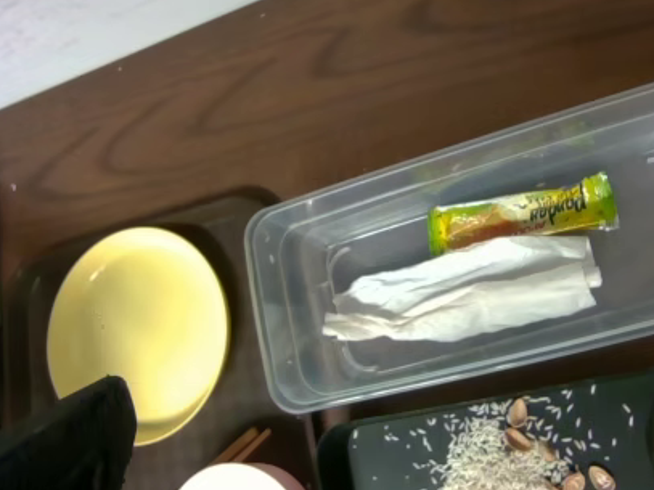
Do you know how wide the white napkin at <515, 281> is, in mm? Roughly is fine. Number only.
60

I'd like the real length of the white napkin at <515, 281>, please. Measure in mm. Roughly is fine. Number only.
195

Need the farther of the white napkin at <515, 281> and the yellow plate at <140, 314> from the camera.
yellow plate

